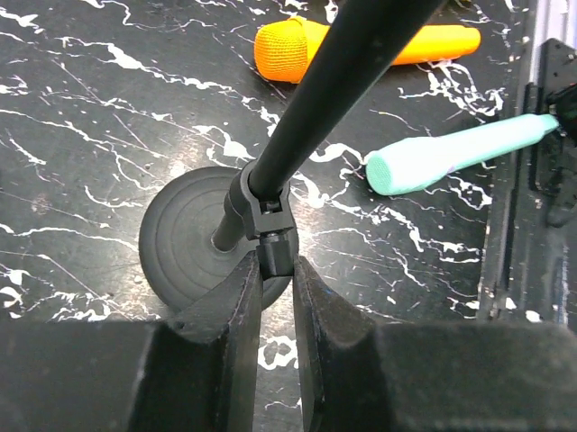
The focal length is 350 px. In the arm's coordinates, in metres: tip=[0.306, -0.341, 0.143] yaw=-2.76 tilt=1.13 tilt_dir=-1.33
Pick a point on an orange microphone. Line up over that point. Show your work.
Orange microphone: at (287, 44)
Going straight down, the gripper lands at: (231, 279)
Offset right in the picture ≈ 0.026 m
Offset up in the picture ≈ 0.173 m
Picture right, in the arm's axes = (cos(yaw), sin(yaw)) = (cos(-2.76), sin(-2.76)) = (-0.928, -0.372)
Picture up, in the arm's axes = (-sin(yaw), cos(yaw)) = (0.372, -0.928)
Move = offset right × picture right + offset up × picture up = 0.026 × (-0.928, -0.372) + 0.173 × (0.372, -0.928) = (0.040, -0.170) m
New position = tip + move = (0.306, -0.341) + (0.040, -0.170) = (0.346, -0.511) m
Length of the move = √(0.040² + (-0.170)²) = 0.175 m
Lined up to begin with (within 0.02 m)? 0.175 ≥ 0.02, so no
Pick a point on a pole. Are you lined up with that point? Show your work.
Pole: at (371, 31)
Going straight down, the gripper lands at: (231, 279)
Offset right in the picture ≈ -0.017 m (measured in the arm's xy plane; from this camera angle, the point appears right of the landing spot)
Offset up in the picture ≈ 0.023 m
Picture right, in the arm's axes = (cos(yaw), sin(yaw)) = (cos(-2.76), sin(-2.76)) = (-0.928, -0.372)
Picture up, in the arm's axes = (-sin(yaw), cos(yaw)) = (0.372, -0.928)
Move = offset right × picture right + offset up × picture up = -0.017 × (-0.928, -0.372) + 0.023 × (0.372, -0.928) = (0.024, -0.015) m
New position = tip + move = (0.306, -0.341) + (0.024, -0.015) = (0.330, -0.356) m
Length of the move = √(0.024² + (-0.015)²) = 0.028 m
Lined up (within 0.02 m)? 0.028 ≥ 0.02, so no
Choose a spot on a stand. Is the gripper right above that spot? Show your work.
Stand: at (189, 251)
Going straight down, the gripper lands at: (231, 279)
Offset right in the picture ≈ -0.032 m
Offset up in the picture ≈ 0.018 m
Picture right, in the arm's axes = (cos(yaw), sin(yaw)) = (cos(-2.76), sin(-2.76)) = (-0.928, -0.372)
Picture up, in the arm's axes = (-sin(yaw), cos(yaw)) = (0.372, -0.928)
Move = offset right × picture right + offset up × picture up = -0.032 × (-0.928, -0.372) + 0.018 × (0.372, -0.928) = (0.036, -0.005) m
New position = tip + move = (0.306, -0.341) + (0.036, -0.005) = (0.342, -0.346) m
Length of the move = √(0.036² + (-0.005)²) = 0.036 m
Lined up (within 0.02 m)? 0.036 ≥ 0.02, so no
